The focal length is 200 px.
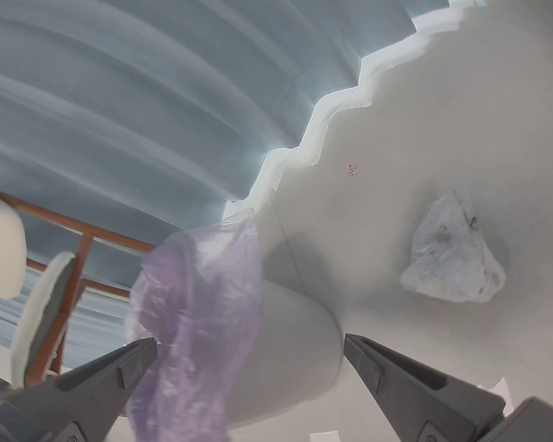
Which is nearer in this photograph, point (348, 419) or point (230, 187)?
point (348, 419)

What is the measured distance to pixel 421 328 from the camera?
20.2cm

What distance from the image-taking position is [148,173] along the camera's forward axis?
1.676ft

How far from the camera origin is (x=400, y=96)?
0.383 m

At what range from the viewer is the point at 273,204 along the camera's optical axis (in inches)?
21.60

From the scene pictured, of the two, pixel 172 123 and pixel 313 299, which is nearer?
pixel 313 299

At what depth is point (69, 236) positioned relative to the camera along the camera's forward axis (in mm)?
492

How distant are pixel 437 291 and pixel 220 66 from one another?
1.673 feet

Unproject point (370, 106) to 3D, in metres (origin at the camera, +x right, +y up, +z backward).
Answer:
(0.226, 0.272, -0.438)

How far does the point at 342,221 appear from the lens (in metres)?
0.366

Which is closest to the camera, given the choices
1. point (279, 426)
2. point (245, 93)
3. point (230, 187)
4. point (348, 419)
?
point (348, 419)

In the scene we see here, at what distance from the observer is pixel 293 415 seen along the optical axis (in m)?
0.244

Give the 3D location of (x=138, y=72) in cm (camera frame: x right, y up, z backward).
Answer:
(-30.7, 36.2, -35.7)

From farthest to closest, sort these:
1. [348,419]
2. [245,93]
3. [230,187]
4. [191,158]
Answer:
[230,187], [191,158], [245,93], [348,419]

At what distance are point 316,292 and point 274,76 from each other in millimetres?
490

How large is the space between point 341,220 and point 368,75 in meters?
0.445

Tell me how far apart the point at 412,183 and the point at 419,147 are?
7.5 cm

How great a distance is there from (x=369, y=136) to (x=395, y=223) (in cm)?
21.4

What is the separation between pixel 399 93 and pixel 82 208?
3.008 ft

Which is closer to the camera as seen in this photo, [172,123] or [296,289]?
[296,289]

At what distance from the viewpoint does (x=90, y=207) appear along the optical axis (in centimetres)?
48.7

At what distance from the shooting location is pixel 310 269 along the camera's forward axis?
369mm

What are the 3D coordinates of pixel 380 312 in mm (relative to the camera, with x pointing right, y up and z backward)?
(146, -121, -248)
